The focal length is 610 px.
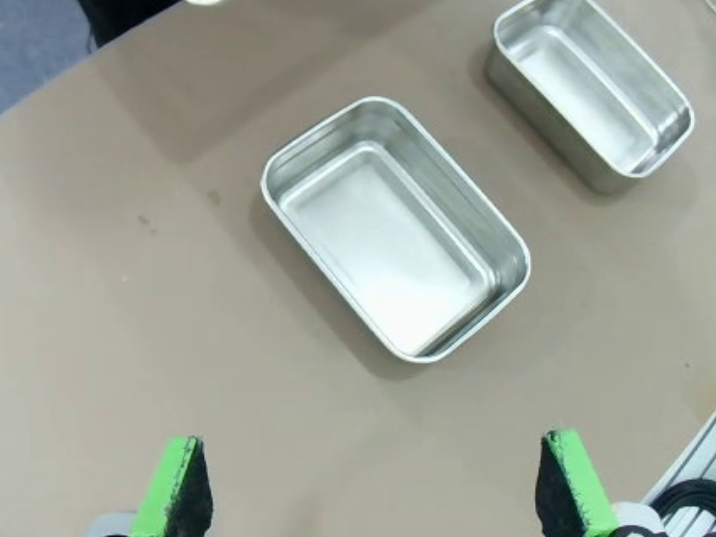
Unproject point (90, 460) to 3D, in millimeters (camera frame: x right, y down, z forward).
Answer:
(-194, 138, 400)

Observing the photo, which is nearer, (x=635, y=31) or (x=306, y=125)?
(x=306, y=125)

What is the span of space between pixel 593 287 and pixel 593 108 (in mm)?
176

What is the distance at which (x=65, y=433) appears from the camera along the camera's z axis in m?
0.40

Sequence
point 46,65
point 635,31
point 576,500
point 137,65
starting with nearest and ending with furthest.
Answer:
1. point 576,500
2. point 137,65
3. point 635,31
4. point 46,65

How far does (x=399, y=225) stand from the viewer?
477 millimetres

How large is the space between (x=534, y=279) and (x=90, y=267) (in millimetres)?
349

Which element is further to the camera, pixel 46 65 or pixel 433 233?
pixel 46 65

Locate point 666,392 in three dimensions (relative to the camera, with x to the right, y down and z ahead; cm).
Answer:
(26.0, 10.4, 46.6)

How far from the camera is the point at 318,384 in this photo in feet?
1.43

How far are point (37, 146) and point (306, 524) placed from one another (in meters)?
0.37

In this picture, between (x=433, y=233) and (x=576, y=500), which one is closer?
(x=576, y=500)

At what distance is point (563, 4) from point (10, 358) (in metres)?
0.57

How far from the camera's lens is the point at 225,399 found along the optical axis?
0.42 metres

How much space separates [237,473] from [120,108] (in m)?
0.31

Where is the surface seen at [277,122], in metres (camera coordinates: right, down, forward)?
(-0.066, -0.120, 0.492)

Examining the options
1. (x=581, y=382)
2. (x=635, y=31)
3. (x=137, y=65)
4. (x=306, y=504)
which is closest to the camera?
(x=306, y=504)

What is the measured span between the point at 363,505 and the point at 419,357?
117 mm

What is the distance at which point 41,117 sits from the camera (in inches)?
18.50

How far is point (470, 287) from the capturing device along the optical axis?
47.0 centimetres

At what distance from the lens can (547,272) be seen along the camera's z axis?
18.99 inches

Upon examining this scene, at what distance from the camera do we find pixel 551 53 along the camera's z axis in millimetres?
549

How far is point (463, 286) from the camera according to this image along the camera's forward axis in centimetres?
47.0
